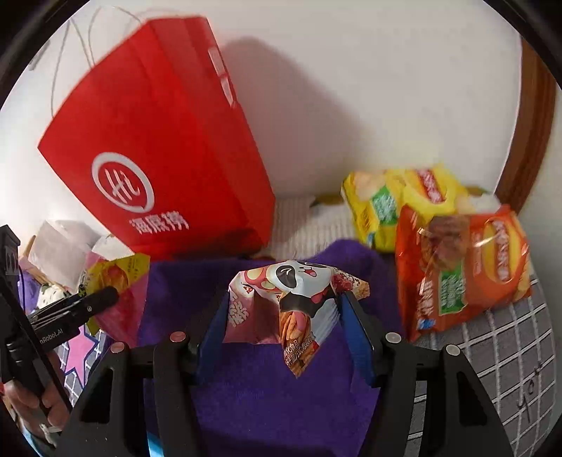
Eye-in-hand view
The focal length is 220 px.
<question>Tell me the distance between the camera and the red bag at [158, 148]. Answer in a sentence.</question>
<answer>The distance between the lens and the red bag at [158, 148] is 5.5 in.</answer>
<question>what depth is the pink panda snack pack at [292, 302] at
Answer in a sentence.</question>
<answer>The depth at the pink panda snack pack at [292, 302] is 3.6 in.</answer>
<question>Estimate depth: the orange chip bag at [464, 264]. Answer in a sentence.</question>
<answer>In this image, the depth of the orange chip bag at [464, 264] is roughly 5.5 in.</answer>
